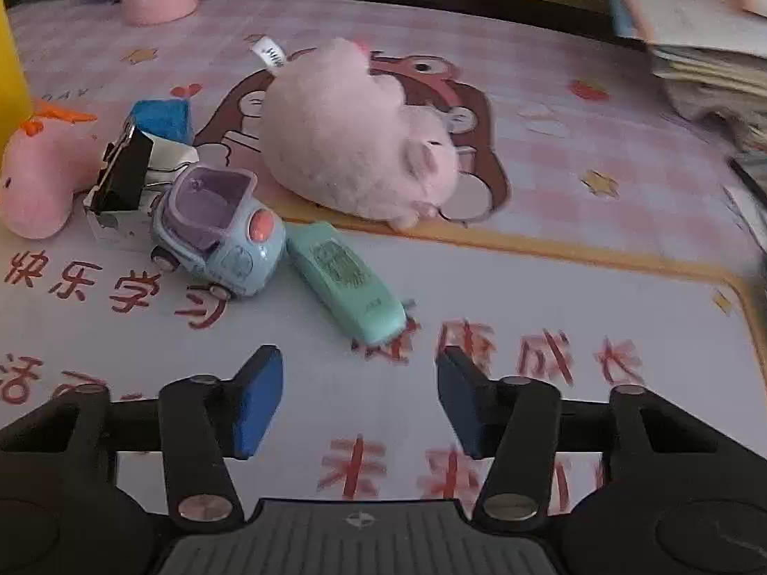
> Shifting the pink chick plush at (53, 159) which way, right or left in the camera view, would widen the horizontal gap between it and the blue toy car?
left
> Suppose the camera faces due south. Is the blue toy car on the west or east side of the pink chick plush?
west
